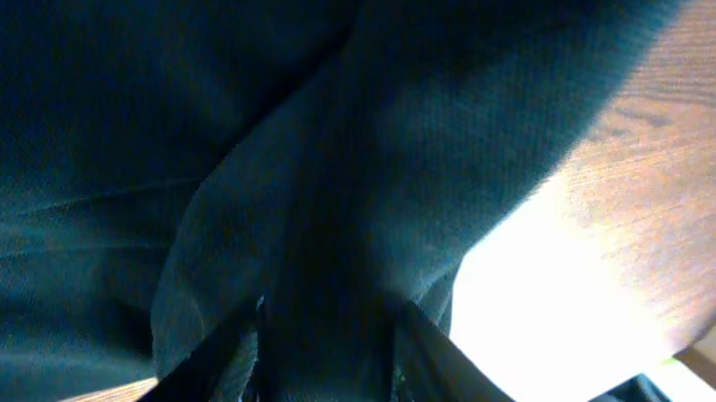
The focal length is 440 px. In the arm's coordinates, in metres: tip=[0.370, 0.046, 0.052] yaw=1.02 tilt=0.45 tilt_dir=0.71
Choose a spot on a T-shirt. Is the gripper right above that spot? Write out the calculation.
T-shirt: at (237, 108)
Spot straight below the gripper: (267, 213)
Gap right in the picture ≈ 0.000 m
Gap up in the picture ≈ 0.026 m
Picture right, in the arm's axes = (cos(yaw), sin(yaw)) = (cos(1.02), sin(1.02)) = (0.523, 0.852)
Picture up, in the arm's axes = (-sin(yaw), cos(yaw)) = (-0.852, 0.523)
Move = gap right × picture right + gap up × picture up = 0.000 × (0.523, 0.852) + 0.026 × (-0.852, 0.523) = (-0.022, 0.014) m
Goal = tip + move = (0.370, 0.046) + (-0.022, 0.014) = (0.348, 0.060) m
Length of the move = √((-0.022)² + 0.014²) = 0.026 m
Lined up (within 0.02 m)? 0.026 ≥ 0.02, so no
